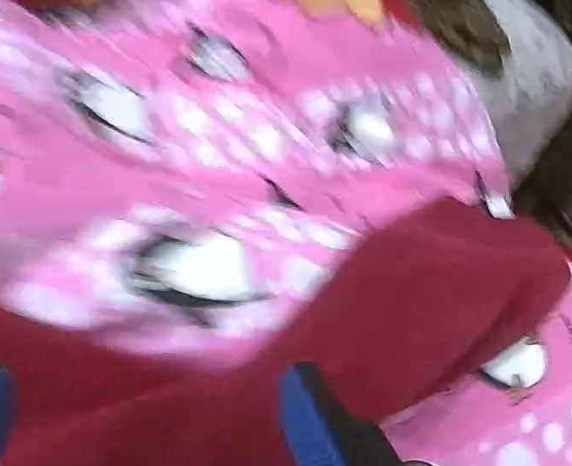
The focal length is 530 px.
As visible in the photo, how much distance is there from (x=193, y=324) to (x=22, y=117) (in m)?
0.110

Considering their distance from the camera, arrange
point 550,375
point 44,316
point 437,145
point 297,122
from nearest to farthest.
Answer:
point 44,316 → point 550,375 → point 297,122 → point 437,145

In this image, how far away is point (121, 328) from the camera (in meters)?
0.178

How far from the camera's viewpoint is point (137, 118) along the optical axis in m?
0.265

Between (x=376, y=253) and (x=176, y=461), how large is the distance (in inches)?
4.29

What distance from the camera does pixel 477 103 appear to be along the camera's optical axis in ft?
1.232

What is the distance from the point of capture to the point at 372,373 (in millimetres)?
170

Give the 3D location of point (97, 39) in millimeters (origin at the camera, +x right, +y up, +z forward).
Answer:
(-121, 131, 321)

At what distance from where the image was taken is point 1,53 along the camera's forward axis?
0.208 meters

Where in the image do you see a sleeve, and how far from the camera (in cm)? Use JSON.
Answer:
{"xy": [450, 277], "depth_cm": 19.0}

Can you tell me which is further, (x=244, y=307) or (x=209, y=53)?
(x=209, y=53)

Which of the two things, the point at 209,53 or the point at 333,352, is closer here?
the point at 333,352

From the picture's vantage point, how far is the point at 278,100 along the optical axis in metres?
0.323

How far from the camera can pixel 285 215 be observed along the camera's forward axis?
0.234 meters

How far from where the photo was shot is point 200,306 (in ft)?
0.602

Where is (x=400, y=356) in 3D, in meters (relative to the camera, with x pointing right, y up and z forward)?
(0.040, -0.041, 0.173)

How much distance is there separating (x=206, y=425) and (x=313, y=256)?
8.4cm

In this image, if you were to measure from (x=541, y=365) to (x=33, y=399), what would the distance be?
0.641 ft
